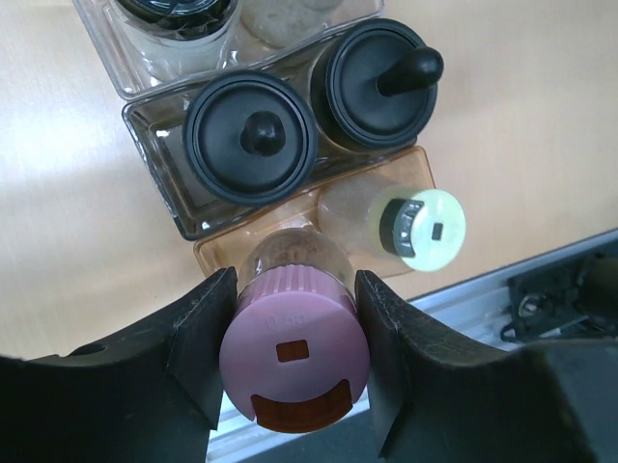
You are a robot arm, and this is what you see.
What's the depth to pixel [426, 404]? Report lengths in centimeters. 6.1
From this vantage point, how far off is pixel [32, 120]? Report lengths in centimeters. 23.8
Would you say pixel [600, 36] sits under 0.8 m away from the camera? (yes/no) yes
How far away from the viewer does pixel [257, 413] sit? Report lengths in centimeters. 11.3
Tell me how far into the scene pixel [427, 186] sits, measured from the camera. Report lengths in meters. 0.252
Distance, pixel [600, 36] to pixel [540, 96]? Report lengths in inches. 3.4
